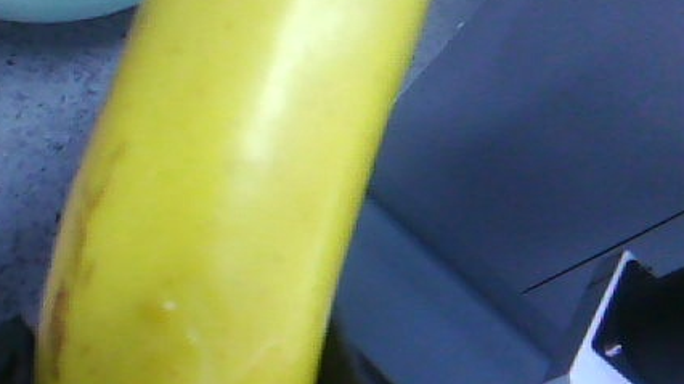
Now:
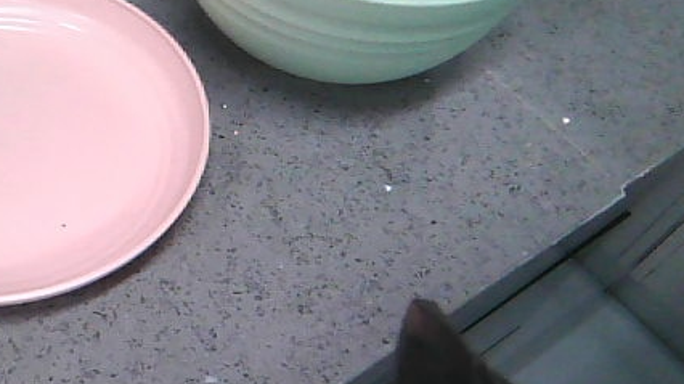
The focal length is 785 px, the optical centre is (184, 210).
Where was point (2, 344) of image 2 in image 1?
out of view
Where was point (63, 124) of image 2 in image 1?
out of view
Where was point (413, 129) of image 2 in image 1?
hidden
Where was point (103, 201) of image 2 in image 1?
out of view
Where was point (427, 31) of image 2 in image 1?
out of view
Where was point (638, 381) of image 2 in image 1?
hidden
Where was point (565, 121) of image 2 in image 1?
hidden
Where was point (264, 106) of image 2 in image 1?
out of view
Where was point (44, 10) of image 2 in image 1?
out of view
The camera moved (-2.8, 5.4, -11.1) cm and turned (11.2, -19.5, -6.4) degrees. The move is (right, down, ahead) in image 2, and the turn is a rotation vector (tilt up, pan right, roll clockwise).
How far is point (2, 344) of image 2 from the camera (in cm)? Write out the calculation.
In image 1: out of view, so can't triangulate
Estimated depth ≈ 32.0 cm
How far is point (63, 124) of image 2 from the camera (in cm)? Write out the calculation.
In image 1: out of view, so can't triangulate
Estimated depth ≈ 38.5 cm
